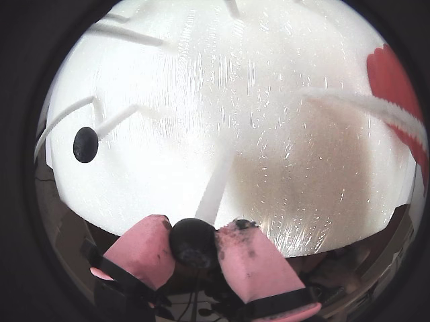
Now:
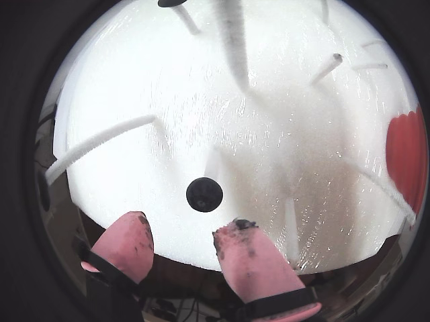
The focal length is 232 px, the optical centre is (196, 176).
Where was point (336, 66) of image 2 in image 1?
out of view
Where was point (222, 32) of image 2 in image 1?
out of view
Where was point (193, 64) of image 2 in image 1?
out of view
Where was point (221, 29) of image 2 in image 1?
out of view
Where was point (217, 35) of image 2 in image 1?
out of view
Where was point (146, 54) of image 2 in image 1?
out of view
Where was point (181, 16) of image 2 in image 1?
out of view
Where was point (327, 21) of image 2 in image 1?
out of view
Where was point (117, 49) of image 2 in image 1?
out of view
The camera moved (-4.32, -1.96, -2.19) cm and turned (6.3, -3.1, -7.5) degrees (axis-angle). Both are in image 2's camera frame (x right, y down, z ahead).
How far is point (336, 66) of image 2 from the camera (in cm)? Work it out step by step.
Match in image 1: out of view, so can't triangulate
Depth ≈ 15.9 cm
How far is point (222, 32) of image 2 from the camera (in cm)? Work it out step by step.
Match in image 1: out of view, so can't triangulate
Depth ≈ 15.8 cm
